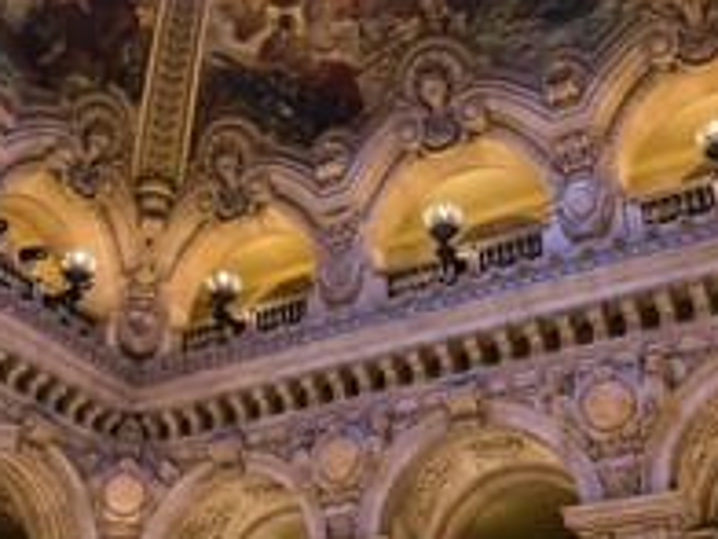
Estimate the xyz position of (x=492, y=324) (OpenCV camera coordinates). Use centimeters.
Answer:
(165, 67, 1443)

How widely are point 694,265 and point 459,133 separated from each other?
425cm

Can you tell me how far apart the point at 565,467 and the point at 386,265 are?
15.5ft

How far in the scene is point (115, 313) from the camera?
17142 millimetres

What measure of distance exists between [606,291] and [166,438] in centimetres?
659

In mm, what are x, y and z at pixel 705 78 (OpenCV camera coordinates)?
(4505, -2510, 15110)

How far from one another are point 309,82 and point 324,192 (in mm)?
1784

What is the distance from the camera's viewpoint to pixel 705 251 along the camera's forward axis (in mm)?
13521

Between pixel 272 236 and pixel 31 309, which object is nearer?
pixel 31 309

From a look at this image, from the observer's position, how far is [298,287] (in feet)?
62.7

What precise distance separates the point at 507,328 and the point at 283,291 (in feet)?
19.1

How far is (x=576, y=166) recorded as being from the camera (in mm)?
15411

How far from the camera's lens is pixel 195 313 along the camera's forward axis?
18.5 meters

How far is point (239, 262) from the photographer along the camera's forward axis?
1913 centimetres

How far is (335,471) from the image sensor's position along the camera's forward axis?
49.0 ft

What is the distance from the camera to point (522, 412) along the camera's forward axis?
14.2 metres

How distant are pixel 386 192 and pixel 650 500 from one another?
19.9ft

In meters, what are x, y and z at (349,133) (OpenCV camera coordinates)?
(-0.16, -2.08, 17.35)

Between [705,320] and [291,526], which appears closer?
[705,320]

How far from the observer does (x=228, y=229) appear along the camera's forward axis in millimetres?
17821
